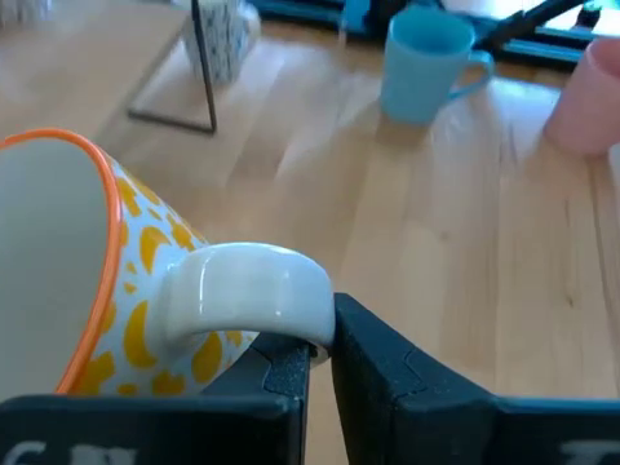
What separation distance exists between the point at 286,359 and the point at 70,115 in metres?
0.288

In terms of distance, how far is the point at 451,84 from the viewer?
0.472 m

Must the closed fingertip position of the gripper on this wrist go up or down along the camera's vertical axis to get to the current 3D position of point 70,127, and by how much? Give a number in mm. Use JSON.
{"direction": "up", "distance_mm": 93}

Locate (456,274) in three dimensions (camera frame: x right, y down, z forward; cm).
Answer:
(13.7, 4.0, 40.4)

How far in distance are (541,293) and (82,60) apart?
44.5cm

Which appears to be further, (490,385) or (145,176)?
(145,176)

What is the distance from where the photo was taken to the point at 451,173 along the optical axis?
0.476 meters

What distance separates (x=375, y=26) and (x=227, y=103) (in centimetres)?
24.1

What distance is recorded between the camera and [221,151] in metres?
0.473

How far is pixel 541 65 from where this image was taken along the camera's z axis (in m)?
0.590

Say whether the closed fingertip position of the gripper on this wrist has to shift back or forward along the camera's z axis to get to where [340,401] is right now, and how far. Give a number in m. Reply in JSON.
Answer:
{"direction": "back", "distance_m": 0.022}

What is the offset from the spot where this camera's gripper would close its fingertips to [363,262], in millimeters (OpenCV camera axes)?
(49, 9, 294)

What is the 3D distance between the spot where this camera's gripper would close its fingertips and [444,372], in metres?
0.047

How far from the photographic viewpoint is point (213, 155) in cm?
47.0

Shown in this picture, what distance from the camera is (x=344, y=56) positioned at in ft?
1.922

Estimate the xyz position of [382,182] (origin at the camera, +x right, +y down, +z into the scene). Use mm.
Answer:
(78, -54, 462)

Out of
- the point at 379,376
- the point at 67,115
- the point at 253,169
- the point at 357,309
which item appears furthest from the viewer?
the point at 253,169

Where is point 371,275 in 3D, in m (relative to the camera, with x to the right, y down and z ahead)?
(0.056, 0.041, 0.398)

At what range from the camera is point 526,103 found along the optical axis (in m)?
0.551

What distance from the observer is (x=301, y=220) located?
42.8 cm

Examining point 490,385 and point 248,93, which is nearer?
point 490,385

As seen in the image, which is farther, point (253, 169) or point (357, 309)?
point (253, 169)

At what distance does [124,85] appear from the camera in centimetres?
30.2

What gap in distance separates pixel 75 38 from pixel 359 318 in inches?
14.31

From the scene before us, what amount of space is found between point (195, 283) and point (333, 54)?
56.9cm

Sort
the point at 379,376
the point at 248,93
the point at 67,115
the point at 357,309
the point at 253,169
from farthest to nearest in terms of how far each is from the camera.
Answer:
the point at 248,93
the point at 253,169
the point at 67,115
the point at 357,309
the point at 379,376
